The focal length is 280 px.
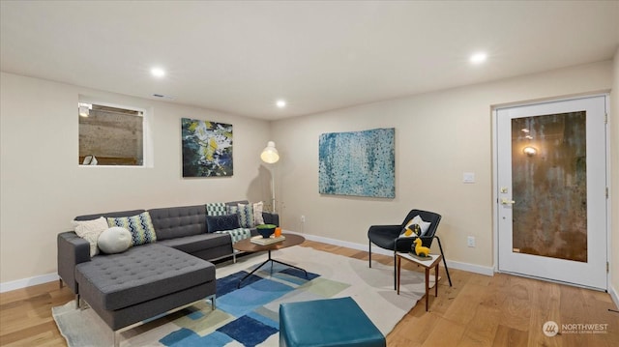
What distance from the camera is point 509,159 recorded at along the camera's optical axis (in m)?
3.48

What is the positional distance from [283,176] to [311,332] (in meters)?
4.42

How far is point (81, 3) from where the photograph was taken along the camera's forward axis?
6.13 feet

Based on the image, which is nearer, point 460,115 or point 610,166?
point 610,166

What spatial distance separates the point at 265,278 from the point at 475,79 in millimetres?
3491

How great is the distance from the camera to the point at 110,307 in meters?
2.04

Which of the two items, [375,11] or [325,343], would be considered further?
[375,11]

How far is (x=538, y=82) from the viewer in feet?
10.5

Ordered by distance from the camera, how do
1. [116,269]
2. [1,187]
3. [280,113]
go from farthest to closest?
1. [280,113]
2. [1,187]
3. [116,269]

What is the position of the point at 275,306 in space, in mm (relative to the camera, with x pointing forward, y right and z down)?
(2697, -328, 1276)

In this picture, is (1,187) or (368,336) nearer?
(368,336)

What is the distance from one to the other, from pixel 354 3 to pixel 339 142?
3.07 m

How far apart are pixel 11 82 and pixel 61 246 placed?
1.91 meters

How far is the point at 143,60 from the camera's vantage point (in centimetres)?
277

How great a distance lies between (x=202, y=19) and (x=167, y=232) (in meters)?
2.89

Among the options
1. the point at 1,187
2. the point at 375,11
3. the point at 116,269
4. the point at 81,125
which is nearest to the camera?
the point at 375,11

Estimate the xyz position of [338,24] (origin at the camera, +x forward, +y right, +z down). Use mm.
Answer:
(2150, 225, -1135)

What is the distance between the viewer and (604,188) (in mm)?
2943

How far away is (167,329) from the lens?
233cm

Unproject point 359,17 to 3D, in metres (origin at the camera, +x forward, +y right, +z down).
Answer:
(2.06, 0.36, -1.14)

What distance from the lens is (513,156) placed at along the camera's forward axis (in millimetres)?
3463

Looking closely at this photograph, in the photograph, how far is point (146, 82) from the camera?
3422 millimetres

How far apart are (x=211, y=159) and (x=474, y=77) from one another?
13.4 ft
